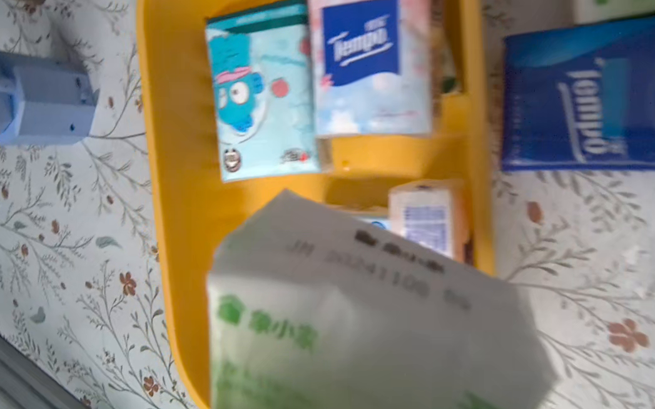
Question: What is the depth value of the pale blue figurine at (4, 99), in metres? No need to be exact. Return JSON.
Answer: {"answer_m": 0.28}

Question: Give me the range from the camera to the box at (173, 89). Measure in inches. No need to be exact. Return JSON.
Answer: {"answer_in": 9}

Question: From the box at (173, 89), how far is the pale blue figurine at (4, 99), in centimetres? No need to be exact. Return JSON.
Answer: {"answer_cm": 14}

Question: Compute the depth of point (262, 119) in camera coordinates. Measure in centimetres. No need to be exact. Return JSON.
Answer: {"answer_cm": 19}

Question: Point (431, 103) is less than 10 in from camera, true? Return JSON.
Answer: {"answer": true}

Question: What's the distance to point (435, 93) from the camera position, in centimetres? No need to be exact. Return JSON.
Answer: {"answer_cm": 16}

